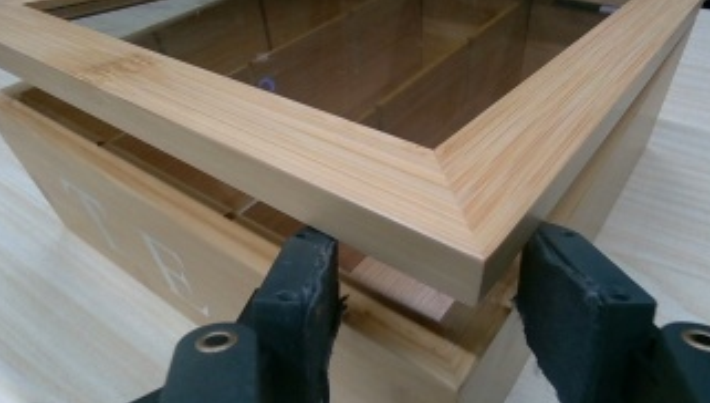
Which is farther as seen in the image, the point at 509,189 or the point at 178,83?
the point at 178,83

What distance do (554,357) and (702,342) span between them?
23mm

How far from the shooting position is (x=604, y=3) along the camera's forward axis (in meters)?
0.234

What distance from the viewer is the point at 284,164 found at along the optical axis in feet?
0.296

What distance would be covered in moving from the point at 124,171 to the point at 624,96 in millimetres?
156

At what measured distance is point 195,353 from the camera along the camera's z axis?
0.204 ft

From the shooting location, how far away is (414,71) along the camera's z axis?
0.321 meters

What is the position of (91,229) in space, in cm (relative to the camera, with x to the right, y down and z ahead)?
(-11.8, 1.3, 22.4)

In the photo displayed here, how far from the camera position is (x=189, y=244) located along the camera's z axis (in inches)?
5.72

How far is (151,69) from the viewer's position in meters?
0.138

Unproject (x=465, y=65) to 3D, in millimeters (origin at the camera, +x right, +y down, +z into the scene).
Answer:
(51, -63, 222)

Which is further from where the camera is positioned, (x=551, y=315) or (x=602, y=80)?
(x=602, y=80)

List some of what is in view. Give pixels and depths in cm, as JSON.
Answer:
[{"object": "lid", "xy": [363, 169], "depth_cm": 8.9}]

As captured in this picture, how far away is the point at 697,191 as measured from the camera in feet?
0.783

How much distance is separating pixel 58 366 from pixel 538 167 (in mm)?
200

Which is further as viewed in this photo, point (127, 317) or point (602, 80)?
point (127, 317)

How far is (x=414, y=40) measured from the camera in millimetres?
311

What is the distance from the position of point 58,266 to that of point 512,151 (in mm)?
230
